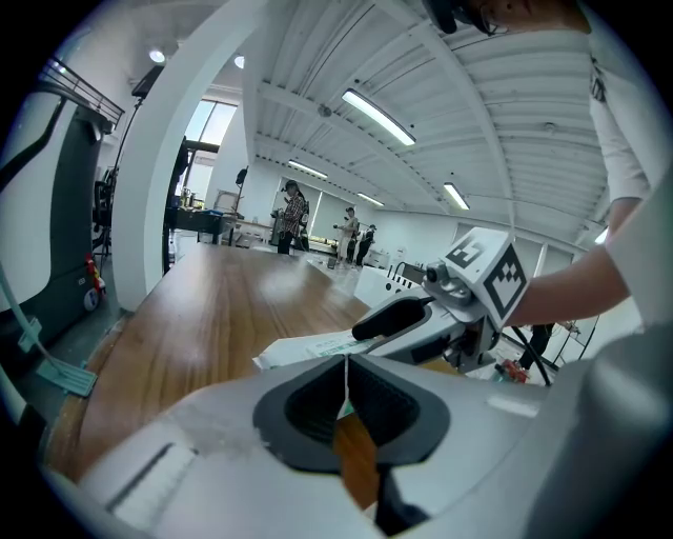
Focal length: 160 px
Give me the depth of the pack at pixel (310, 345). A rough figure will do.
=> It's 20cm away.
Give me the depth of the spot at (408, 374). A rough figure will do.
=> It's 7cm away.
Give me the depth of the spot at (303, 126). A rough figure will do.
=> It's 251cm away.
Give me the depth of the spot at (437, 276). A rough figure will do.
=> It's 16cm away.
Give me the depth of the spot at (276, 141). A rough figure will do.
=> It's 317cm away.
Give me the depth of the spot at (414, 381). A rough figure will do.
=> It's 7cm away.
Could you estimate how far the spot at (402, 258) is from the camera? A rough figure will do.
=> Around 486cm.
